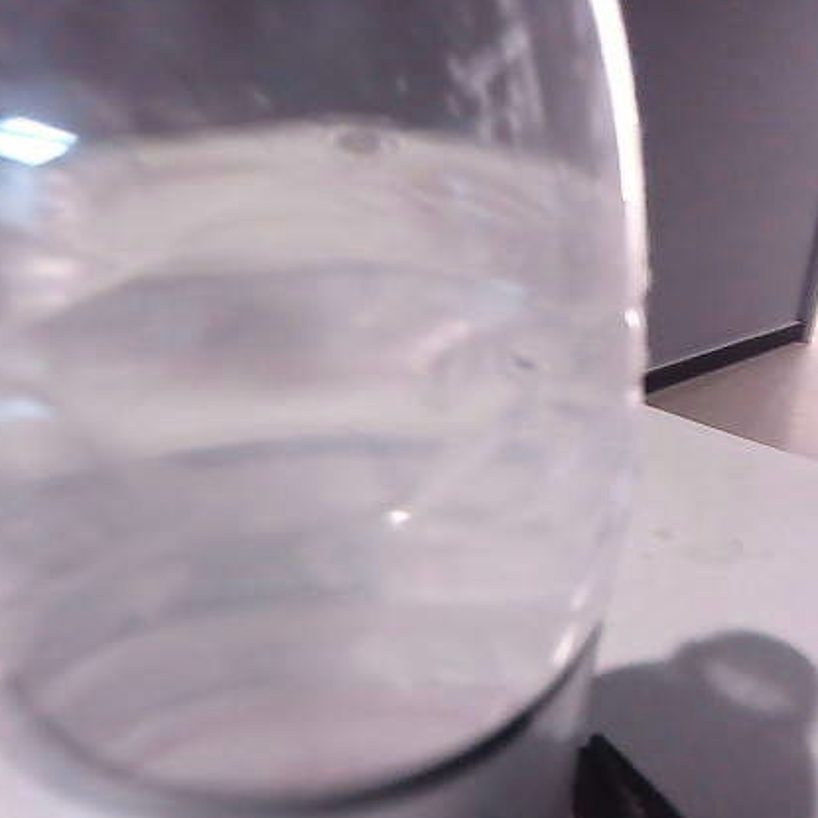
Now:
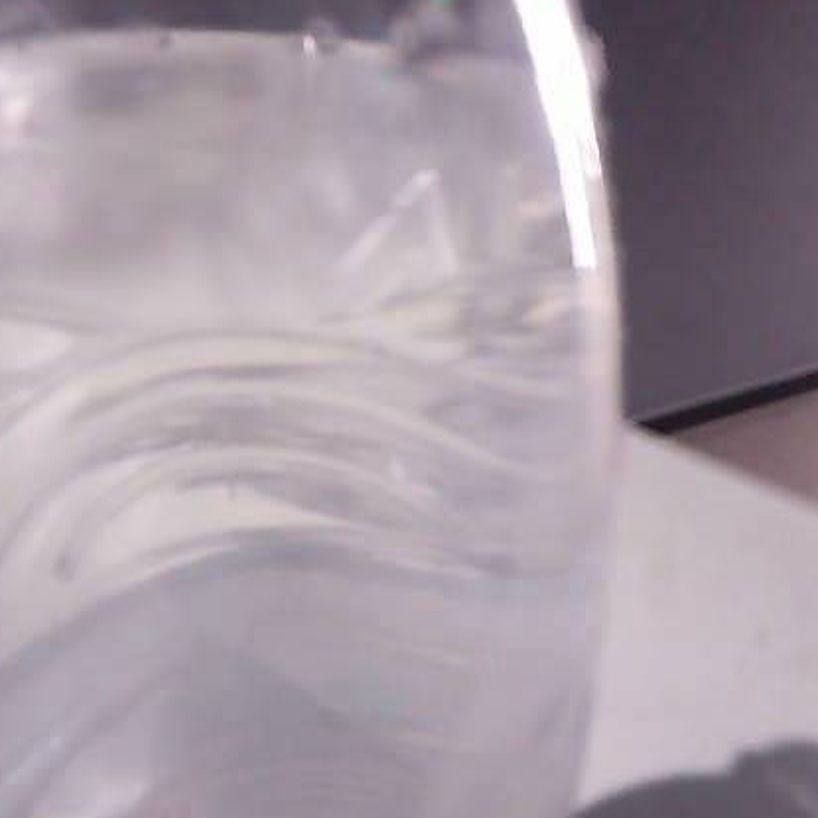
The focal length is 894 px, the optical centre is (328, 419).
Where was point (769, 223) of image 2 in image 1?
[676, 207]
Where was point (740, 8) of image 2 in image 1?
[639, 0]
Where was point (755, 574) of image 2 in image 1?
[679, 492]
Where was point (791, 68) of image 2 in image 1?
[689, 56]
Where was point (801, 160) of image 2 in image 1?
[702, 145]
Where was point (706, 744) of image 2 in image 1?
[642, 636]
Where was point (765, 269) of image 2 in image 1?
[674, 250]
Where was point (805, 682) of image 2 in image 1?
[728, 579]
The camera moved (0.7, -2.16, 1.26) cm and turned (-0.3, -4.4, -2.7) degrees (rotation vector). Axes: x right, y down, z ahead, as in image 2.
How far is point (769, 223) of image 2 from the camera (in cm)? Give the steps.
Match in image 1: (676, 207)
Lens distortion: small
Without the rotation = (676, 207) rotated by (0.3, 4.4, 2.7) degrees = (768, 214)
Parallax in y = 214 - 223 = -9 px, too small to triangulate
Depth ≈ 164.5 cm
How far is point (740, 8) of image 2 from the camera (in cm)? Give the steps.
Match in image 1: (639, 0)
Lens distortion: small
Without the rotation = (639, 0) rotated by (0.3, 4.4, 2.7) degrees = (740, -2)
Parallax in y = -2 - 8 = -10 px
Pixels from centre = -2 - 419 = -421 px
Depth = (focal length * move down - pixels from centre * move ahead) / parallax = (894 * (-2.16) - (-421) * 1.26) / (-10) = (-1931.04 - (-530.46)) / (-10) = -1400.58 / (-10) = 140.1 cm
